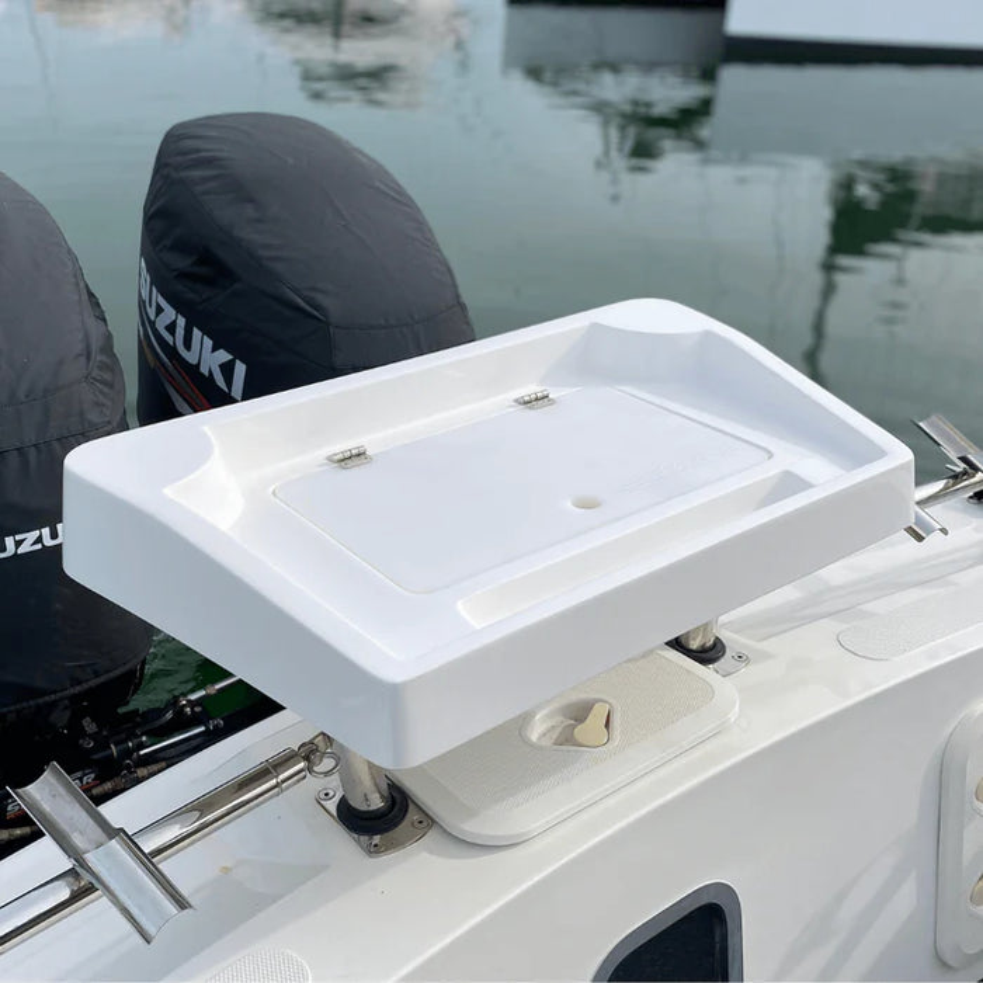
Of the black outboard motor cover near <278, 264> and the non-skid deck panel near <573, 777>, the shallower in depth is the non-skid deck panel.
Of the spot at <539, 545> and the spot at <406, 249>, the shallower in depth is the spot at <539, 545>.
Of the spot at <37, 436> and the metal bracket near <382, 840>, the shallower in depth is the metal bracket near <382, 840>.
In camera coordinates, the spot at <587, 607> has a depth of 1.6 meters.
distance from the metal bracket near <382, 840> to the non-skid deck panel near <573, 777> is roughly 0.2 meters
